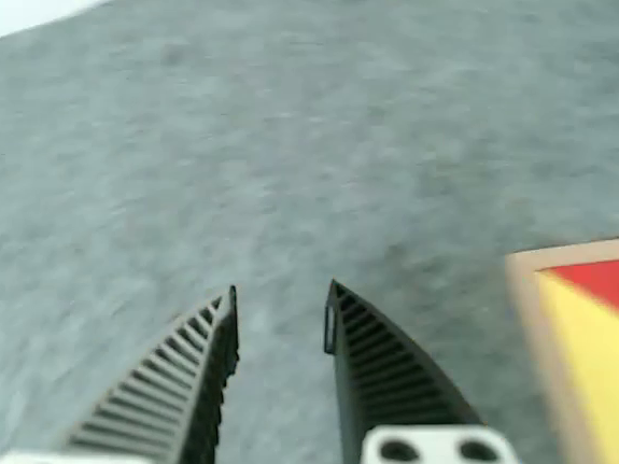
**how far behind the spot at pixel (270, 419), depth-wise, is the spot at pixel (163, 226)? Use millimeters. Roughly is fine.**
roughly 58mm

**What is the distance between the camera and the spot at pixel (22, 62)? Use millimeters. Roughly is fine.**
roughly 360mm

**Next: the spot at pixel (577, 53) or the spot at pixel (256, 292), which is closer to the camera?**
the spot at pixel (256, 292)

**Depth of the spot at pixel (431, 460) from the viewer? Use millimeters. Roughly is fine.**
roughly 72mm

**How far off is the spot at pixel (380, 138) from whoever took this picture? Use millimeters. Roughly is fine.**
roughly 278mm

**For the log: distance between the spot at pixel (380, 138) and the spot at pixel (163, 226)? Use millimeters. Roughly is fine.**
roughly 134mm

